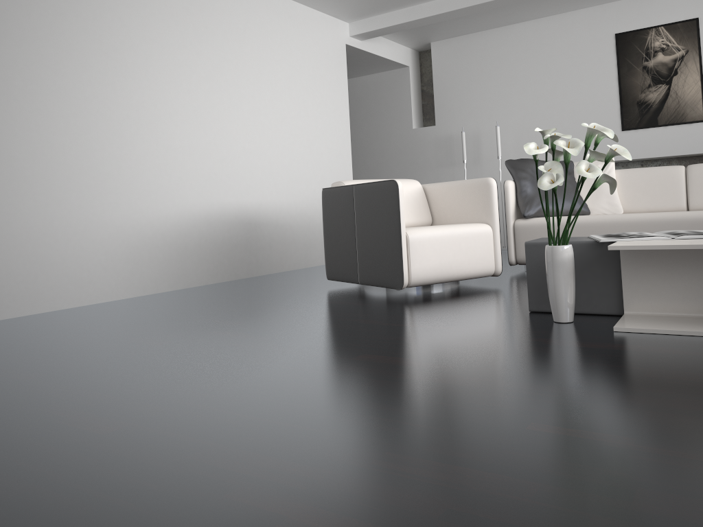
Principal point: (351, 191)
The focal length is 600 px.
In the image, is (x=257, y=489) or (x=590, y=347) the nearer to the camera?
(x=257, y=489)

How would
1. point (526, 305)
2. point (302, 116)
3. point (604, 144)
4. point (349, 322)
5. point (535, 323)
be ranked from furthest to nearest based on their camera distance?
point (604, 144) → point (302, 116) → point (526, 305) → point (349, 322) → point (535, 323)

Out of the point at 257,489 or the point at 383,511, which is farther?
the point at 257,489

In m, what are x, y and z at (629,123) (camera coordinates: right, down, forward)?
(2.81, -0.68, 6.11)

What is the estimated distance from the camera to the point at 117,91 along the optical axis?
403 centimetres

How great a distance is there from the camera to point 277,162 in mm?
5337

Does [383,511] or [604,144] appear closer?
[383,511]

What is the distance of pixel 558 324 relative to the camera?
2396 mm

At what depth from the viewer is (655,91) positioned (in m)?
5.98

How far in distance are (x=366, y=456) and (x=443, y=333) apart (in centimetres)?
118

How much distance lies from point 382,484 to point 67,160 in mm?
3261

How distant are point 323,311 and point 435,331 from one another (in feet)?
2.57

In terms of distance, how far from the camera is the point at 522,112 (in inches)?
265

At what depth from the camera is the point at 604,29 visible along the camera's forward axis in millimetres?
6248

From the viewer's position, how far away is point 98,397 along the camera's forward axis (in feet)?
5.66

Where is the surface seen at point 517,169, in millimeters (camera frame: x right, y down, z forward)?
(1210, -159, 4393)

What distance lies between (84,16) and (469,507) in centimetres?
382

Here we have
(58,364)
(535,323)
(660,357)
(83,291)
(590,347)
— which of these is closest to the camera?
(660,357)

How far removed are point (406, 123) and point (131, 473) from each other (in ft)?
21.7

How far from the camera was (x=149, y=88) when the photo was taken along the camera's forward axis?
4.25 m

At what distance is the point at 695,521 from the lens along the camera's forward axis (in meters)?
0.91

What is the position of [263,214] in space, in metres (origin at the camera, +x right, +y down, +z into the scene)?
(-0.75, 0.20, 5.14)

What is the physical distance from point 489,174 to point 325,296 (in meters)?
3.88
